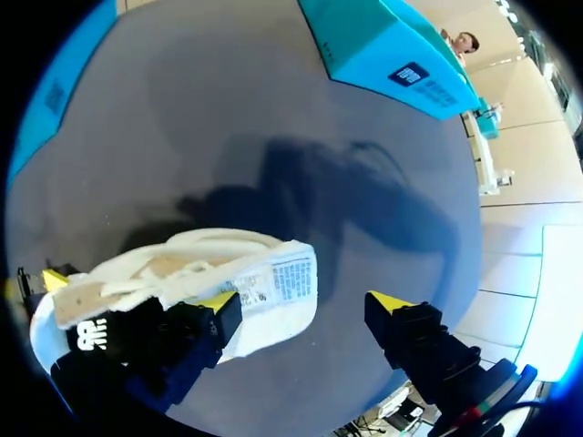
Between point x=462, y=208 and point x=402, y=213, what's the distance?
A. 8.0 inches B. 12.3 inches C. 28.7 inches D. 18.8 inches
B
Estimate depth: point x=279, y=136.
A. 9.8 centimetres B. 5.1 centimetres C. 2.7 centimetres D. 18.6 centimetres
D
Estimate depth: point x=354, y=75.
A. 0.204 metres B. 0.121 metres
A
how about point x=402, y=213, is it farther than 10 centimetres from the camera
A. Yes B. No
A
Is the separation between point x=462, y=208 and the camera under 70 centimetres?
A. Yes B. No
A
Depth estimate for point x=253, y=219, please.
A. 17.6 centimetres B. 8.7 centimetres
A
